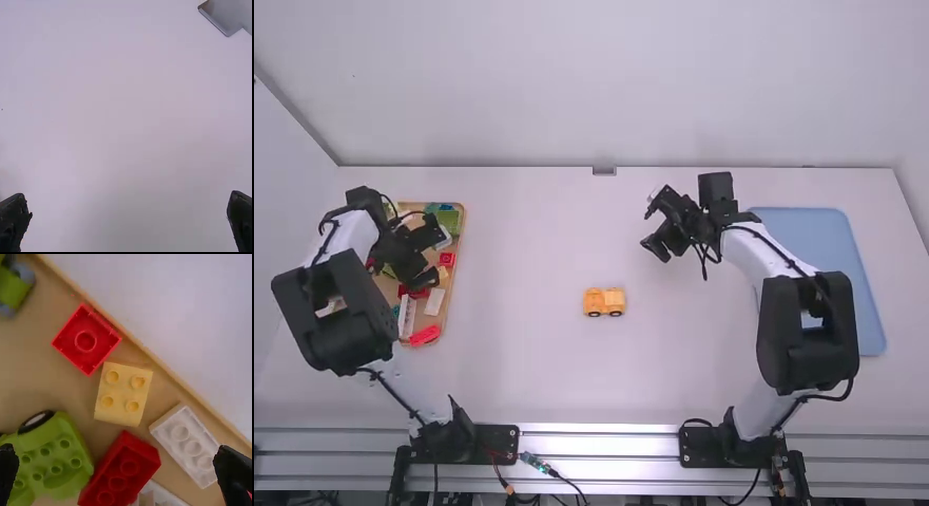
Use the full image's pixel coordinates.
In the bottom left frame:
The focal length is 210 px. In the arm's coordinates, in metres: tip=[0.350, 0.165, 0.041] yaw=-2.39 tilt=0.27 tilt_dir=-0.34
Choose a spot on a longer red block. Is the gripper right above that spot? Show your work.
Longer red block: pixel (123, 471)
Going straight down, the gripper lands at: (123, 419)
Error right in the picture ≈ 0.000 m
Error up in the picture ≈ -0.040 m
Picture right, in the arm's axes = (cos(yaw), sin(yaw)) = (cos(-2.39), sin(-2.39)) = (-0.731, -0.683)
Picture up, in the arm's axes = (-sin(yaw), cos(yaw)) = (0.683, -0.731)
Move = error right * picture right + error up * picture up = 0.000 * (-0.731, -0.683) + (-0.040) * (0.683, -0.731) = (-0.027, 0.029) m
New position = tip + move = (0.350, 0.165) + (-0.027, 0.029) = (0.323, 0.194) m
Distance to move = sqrt((-0.027)^2 + 0.029^2) = 0.040 m
Lined up (within 0.02 m)? 0.040 >= 0.02, so no
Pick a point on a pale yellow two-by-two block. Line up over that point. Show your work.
Pale yellow two-by-two block: pixel (123, 393)
Going straight down, the gripper lands at: (123, 419)
Error right in the picture ≈ 0.000 m
Error up in the picture ≈ 0.018 m
Picture right, in the arm's axes = (cos(yaw), sin(yaw)) = (cos(-2.39), sin(-2.39)) = (-0.731, -0.683)
Picture up, in the arm's axes = (-sin(yaw), cos(yaw)) = (0.683, -0.731)
Move = error right * picture right + error up * picture up = 0.000 * (-0.731, -0.683) + 0.018 * (0.683, -0.731) = (0.012, -0.013) m
New position = tip + move = (0.350, 0.165) + (0.012, -0.013) = (0.362, 0.152) m
Distance to move = sqrt(0.012^2 + (-0.013)^2) = 0.018 m
Lined up before the move (within 0.02 m)? 0.018 < 0.02, so yes
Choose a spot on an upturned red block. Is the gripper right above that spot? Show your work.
Upturned red block: pixel (86, 340)
Going straight down, the gripper lands at: (123, 419)
Error right in the picture ≈ -0.022 m
Error up in the picture ≈ 0.052 m
Picture right, in the arm's axes = (cos(yaw), sin(yaw)) = (cos(-2.39), sin(-2.39)) = (-0.731, -0.683)
Picture up, in the arm's axes = (-sin(yaw), cos(yaw)) = (0.683, -0.731)
Move = error right * picture right + error up * picture up = -0.022 * (-0.731, -0.683) + 0.052 * (0.683, -0.731) = (0.052, -0.023) m
New position = tip + move = (0.350, 0.165) + (0.052, -0.023) = (0.402, 0.142) m
Distance to move = sqrt(0.052^2 + (-0.023)^2) = 0.057 m
Lined up (within 0.02 m)? 0.057 >= 0.02, so no
